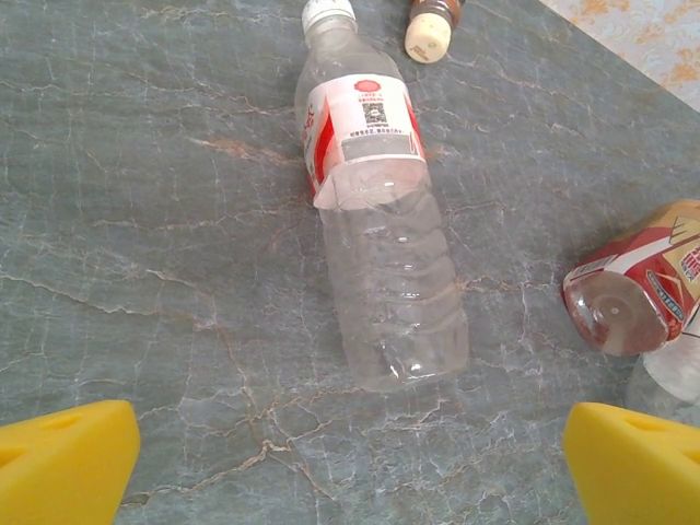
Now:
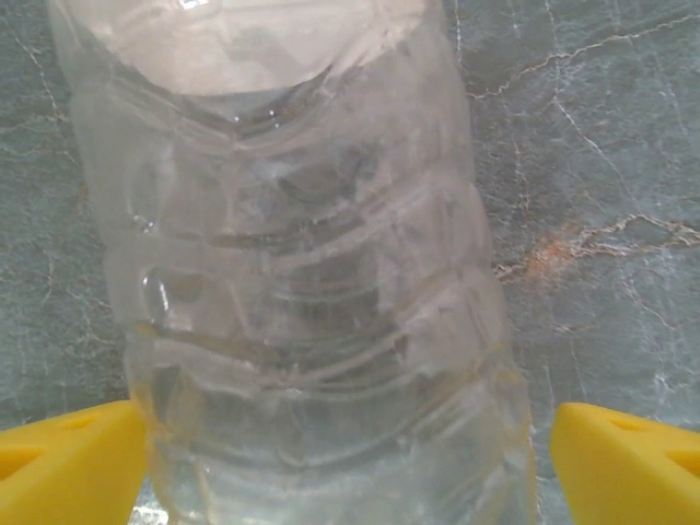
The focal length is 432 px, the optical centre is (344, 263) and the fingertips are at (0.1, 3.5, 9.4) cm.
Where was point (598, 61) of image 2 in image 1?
[464, 214]
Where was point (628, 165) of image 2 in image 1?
[479, 255]
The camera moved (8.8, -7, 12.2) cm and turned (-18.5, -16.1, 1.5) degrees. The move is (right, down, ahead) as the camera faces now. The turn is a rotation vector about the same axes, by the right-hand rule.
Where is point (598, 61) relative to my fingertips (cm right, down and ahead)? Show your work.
Same point in image 1: (464, 214)
Lens distortion: small, but the shift is too small to rely on once the turn is undone
Estimated depth: about 12.3 cm
Right of the camera = (x - centre x) * depth / focal length = (598 - 344) * 12.3 / 432 = 7.2 cm
Down from the camera = (y - centre y) * depth / focal length = (61 - 263) * 12.3 / 432 = -5.8 cm
From the fingertips = (right, down, depth) - fingertips = (7.2, -5.8, 12.3) - (0.1, 3.5, 9.4) = (7.1, -9.3, 2.9) cm
Would the fingertips close on that exact spot? no
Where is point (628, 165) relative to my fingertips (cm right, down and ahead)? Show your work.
Same point in image 1: (479, 255)
Lens distortion: small
Without the rotation = (479, 255) rotated by (18.5, 16.1, -1.5) degrees = (644, 90)
Disparity in y = 90 - 165 = -75 px
Pixels from centre = 90 - 263 = -173 px
Depth = (focal length * move down - pixels from centre * move ahead) / disparity = (432 * (-7) - (-173) * 12.2) / (-75) = (-3024 - (-2110.6)) / (-75) = -913.4 / (-75) = 12.2 cm
Right of the camera: about 8.2 cm
Down from the camera: about -2.8 cm
From the fingertips = (right, down, depth) - fingertips = (8.2, -2.8, 12.2) - (0.1, 3.5, 9.4) = (8.1, -6.3, 2.8) cm
Would the fingertips close on that exact spot? no
